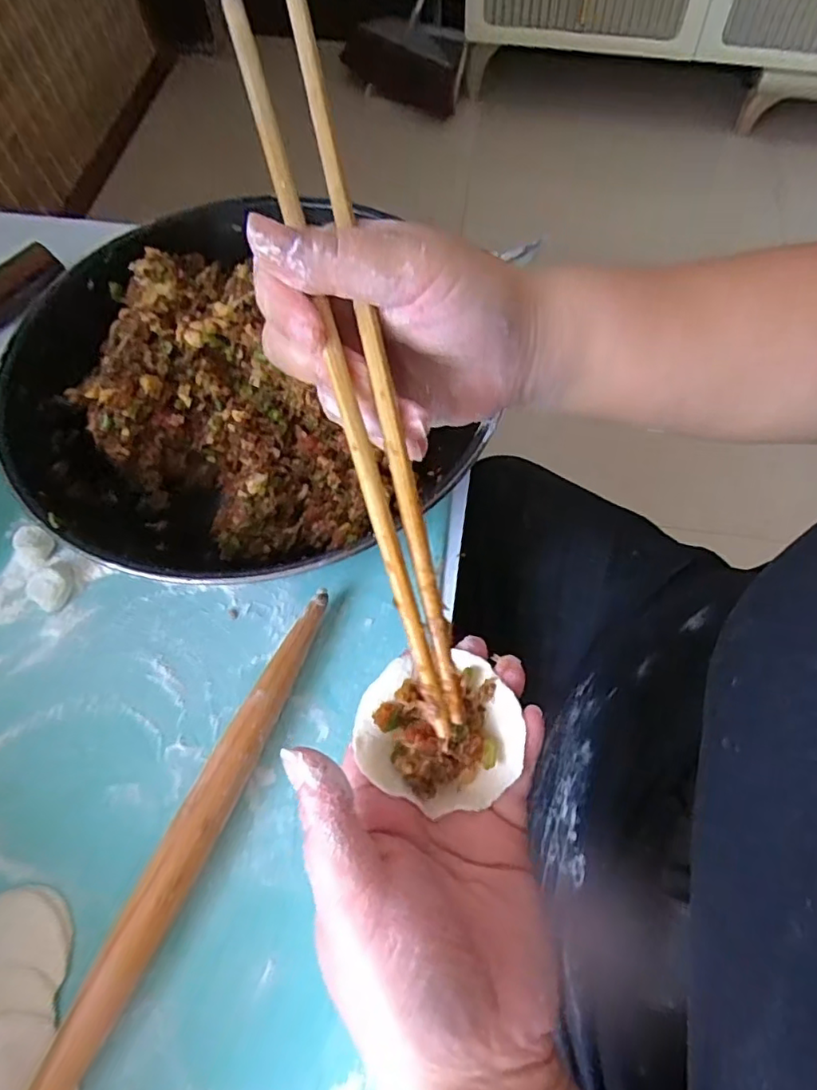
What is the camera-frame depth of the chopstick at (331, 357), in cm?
20.3
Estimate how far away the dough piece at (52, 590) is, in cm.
39.6
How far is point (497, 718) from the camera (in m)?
0.21
